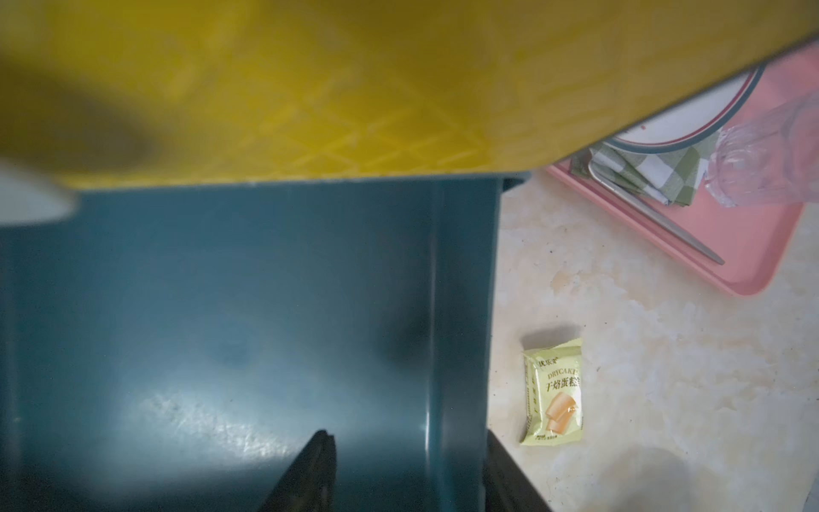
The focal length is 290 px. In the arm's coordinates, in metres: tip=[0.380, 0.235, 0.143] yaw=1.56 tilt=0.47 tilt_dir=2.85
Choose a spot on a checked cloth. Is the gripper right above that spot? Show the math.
Checked cloth: pixel (651, 170)
Spot straight below the gripper: (387, 335)
Gap right in the image ≈ 0.199 m
Gap up in the image ≈ 0.119 m
Image right, in the arm's axes = (cos(yaw), sin(yaw)) = (cos(1.56), sin(1.56)) = (0.011, 1.000)
Image up, in the arm's axes = (-sin(yaw), cos(yaw)) = (-1.000, 0.011)
Move = gap right · image right + gap up · image up = 0.199 · (0.011, 1.000) + 0.119 · (-1.000, 0.011) = (-0.117, 0.200) m
Target = tip + move = (0.380, 0.235) + (-0.117, 0.200) = (0.263, 0.435) m
Distance to move = √((-0.117)² + 0.200²) = 0.232 m
Lined up (within 0.02 m)? 0.232 ≥ 0.02, so no
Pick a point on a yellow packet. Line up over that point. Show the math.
Yellow packet: pixel (553, 391)
Spot straight below the gripper: (387, 335)
Gap right in the image ≈ 0.130 m
Gap up in the image ≈ -0.043 m
Image right, in the arm's axes = (cos(yaw), sin(yaw)) = (cos(1.56), sin(1.56)) = (0.011, 1.000)
Image up, in the arm's axes = (-sin(yaw), cos(yaw)) = (-1.000, 0.011)
Move = gap right · image right + gap up · image up = 0.130 · (0.011, 1.000) + (-0.043) · (-1.000, 0.011) = (0.044, 0.130) m
Target = tip + move = (0.380, 0.235) + (0.044, 0.130) = (0.424, 0.365) m
Distance to move = √(0.044² + 0.130²) = 0.137 m
Lined up to begin with (within 0.02 m)? 0.137 ≥ 0.02, so no
